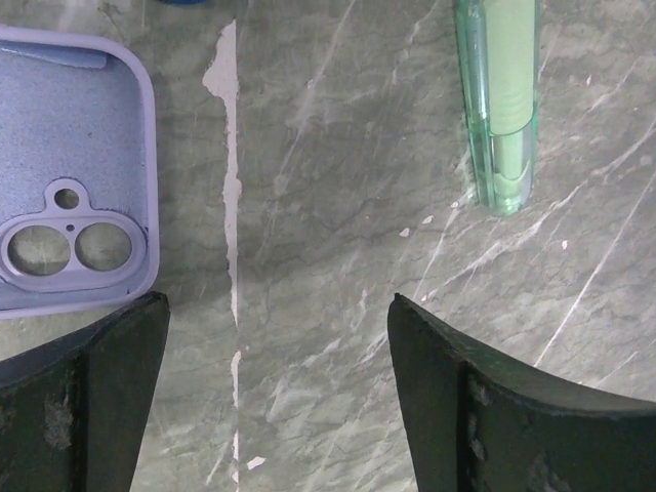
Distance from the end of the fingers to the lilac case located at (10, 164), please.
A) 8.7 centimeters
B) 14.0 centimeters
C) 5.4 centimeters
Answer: A
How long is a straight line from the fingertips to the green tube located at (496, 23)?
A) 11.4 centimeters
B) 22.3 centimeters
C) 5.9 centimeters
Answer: A
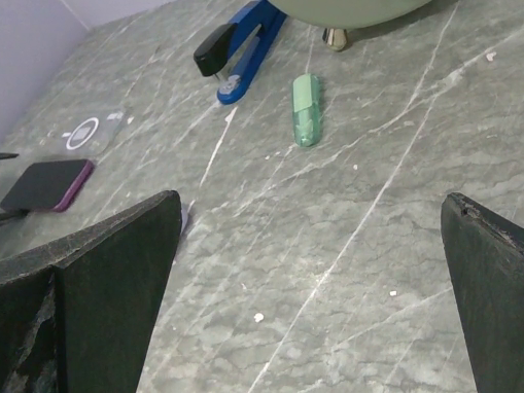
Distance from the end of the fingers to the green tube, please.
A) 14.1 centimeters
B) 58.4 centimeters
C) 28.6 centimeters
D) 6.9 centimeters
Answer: C
